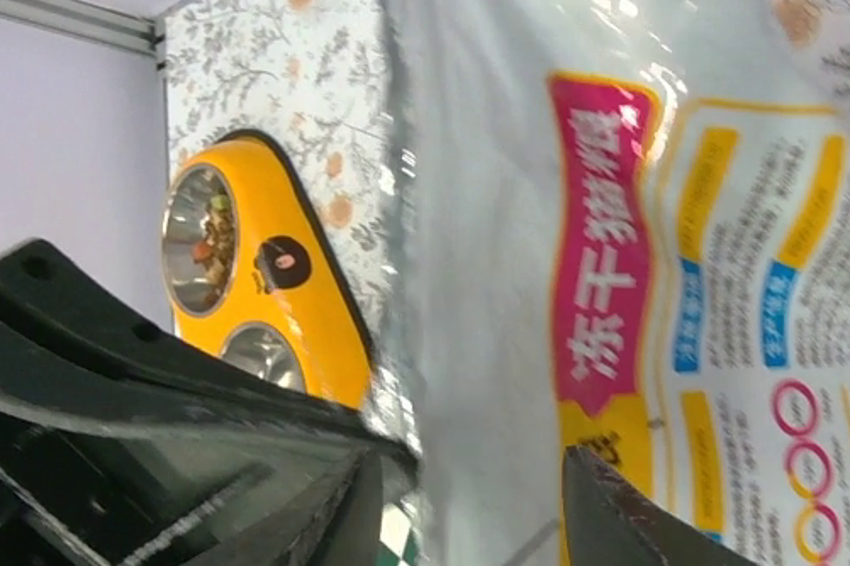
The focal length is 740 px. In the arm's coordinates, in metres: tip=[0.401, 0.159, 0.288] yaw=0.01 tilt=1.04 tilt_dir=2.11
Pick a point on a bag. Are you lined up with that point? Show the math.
Bag: at (671, 304)
Where the gripper would land, going straight down: (493, 456)
Gap right in the picture ~ 0.011 m
Gap up in the picture ~ 0.034 m
Picture right, in the arm's axes = (cos(yaw), sin(yaw)) = (cos(0.01), sin(0.01)) = (1.000, 0.010)
Picture up, in the arm's axes = (-sin(yaw), cos(yaw)) = (-0.010, 1.000)
Move = gap right * picture right + gap up * picture up = 0.011 * (1.000, 0.010) + 0.034 * (-0.010, 1.000) = (0.011, 0.034) m
Goal = tip + move = (0.401, 0.159) + (0.011, 0.034) = (0.412, 0.193) m
Length of the move = sqrt(0.011**2 + 0.034**2) = 0.036 m
Lined up (within 0.02 m)? 0.036 >= 0.02, so no
